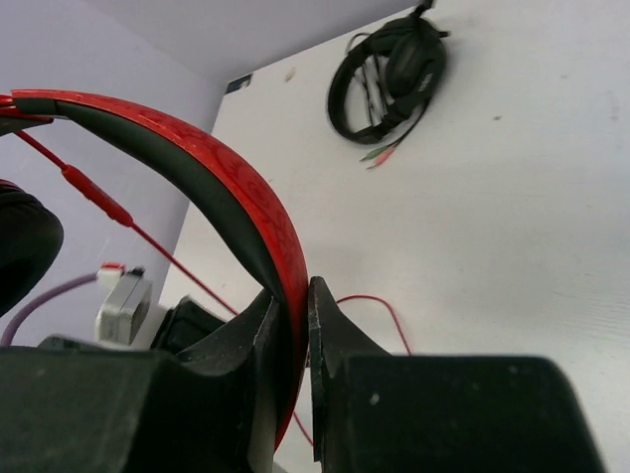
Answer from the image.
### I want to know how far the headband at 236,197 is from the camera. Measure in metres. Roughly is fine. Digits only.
0.11

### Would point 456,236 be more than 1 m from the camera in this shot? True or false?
false

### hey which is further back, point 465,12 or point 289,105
point 289,105

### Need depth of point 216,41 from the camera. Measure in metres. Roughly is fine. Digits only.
0.83

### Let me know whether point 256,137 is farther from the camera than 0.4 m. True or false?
true

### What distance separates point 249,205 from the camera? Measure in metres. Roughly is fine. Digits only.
0.11

